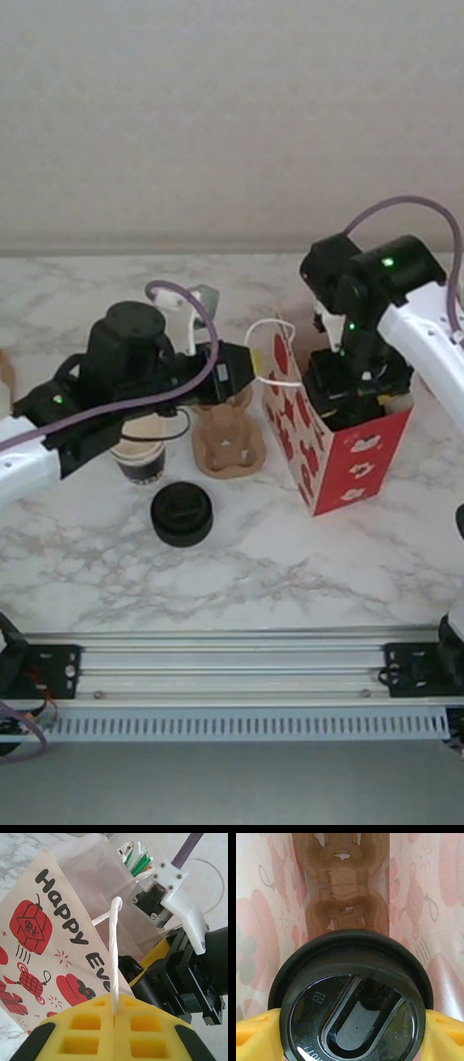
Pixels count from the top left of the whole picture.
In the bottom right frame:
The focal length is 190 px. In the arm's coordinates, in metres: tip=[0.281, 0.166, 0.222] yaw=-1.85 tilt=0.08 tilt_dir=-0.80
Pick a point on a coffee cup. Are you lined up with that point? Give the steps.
Coffee cup: pixel (350, 994)
Spot straight below the gripper: (351, 1020)
Gap right in the image ≈ 0.000 m
Gap up in the image ≈ 0.020 m
Image right, in the arm's axes = (cos(yaw), sin(yaw)) = (cos(-1.85), sin(-1.85)) = (-0.276, -0.961)
Image up, in the arm's axes = (-sin(yaw), cos(yaw)) = (0.961, -0.276)
Move = gap right · image right + gap up · image up = 0.000 · (-0.276, -0.961) + 0.020 · (0.961, -0.276) = (0.019, -0.006) m
New position = tip + move = (0.281, 0.166) + (0.019, -0.006) = (0.300, 0.160) m
Length of the move = √(0.019² + (-0.006)²) = 0.01992 m
Lined up (within 0.02 m)? 0.01992 < 0.02, so yes
